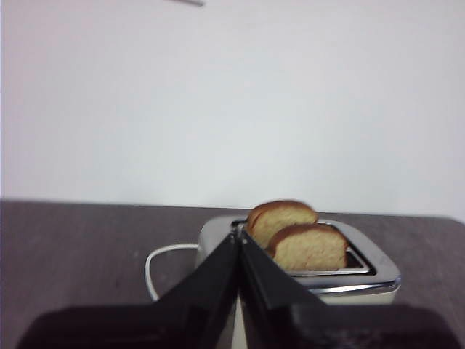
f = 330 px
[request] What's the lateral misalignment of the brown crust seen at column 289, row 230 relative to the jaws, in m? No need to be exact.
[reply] Just about 0.06 m right.
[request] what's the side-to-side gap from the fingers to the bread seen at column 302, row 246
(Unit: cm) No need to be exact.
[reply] 7 cm right or so.
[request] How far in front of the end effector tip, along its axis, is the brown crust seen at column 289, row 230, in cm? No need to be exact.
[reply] Around 22 cm forward.
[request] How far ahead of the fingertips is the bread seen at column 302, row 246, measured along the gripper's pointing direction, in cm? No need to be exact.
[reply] Around 21 cm forward.
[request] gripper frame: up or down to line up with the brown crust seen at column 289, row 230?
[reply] Go down.
